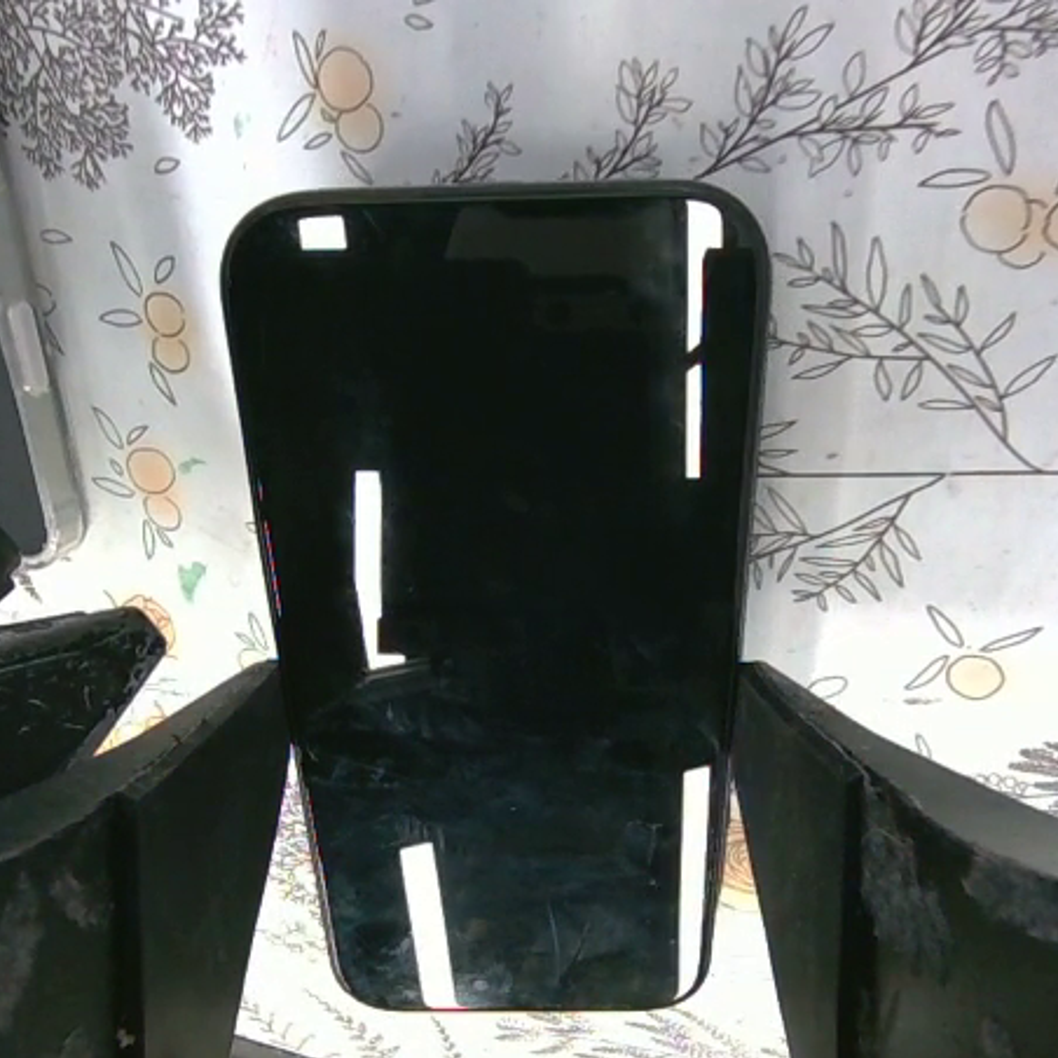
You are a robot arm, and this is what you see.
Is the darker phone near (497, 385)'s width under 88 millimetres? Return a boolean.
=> true
